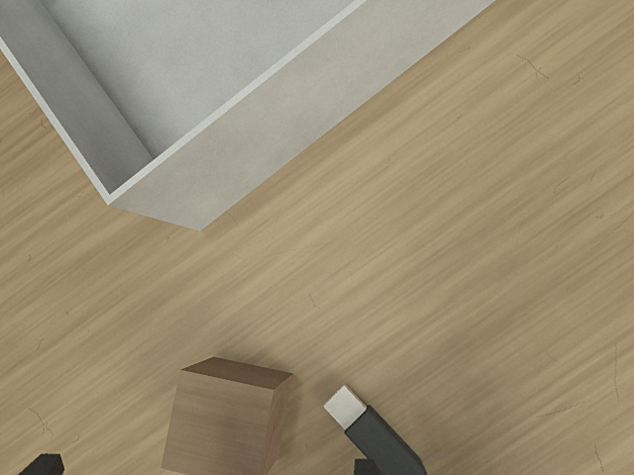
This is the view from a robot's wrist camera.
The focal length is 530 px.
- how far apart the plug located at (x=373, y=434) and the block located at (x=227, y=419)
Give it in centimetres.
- 6.8 cm.
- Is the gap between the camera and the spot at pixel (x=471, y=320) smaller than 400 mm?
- Yes.
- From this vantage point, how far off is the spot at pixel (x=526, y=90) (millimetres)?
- 256 mm.
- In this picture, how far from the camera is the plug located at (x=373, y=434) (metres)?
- 0.241 m.
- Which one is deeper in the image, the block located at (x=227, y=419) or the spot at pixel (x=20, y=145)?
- The spot at pixel (x=20, y=145).
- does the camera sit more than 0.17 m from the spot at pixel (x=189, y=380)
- Yes.
